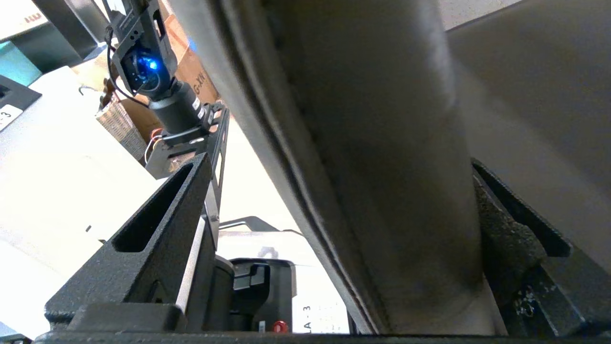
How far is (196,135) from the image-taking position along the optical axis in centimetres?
59.0

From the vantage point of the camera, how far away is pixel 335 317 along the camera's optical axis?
1.684ft

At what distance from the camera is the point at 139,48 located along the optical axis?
49.3cm

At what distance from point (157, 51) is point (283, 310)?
1.616 feet

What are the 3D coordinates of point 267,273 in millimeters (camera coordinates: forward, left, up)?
(619, 77, -201)

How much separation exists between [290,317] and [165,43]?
511 millimetres

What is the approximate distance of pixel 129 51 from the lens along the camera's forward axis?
1.603 feet

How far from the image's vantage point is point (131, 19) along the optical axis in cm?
47.5

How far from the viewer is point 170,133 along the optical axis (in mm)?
590

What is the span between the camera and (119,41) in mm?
479

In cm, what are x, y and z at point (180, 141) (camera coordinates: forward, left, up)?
(58.9, 24.0, 6.1)

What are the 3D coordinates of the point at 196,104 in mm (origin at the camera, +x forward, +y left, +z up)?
(587, 209, 130)

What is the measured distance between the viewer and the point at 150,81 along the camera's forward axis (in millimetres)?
519

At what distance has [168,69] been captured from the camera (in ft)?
1.73
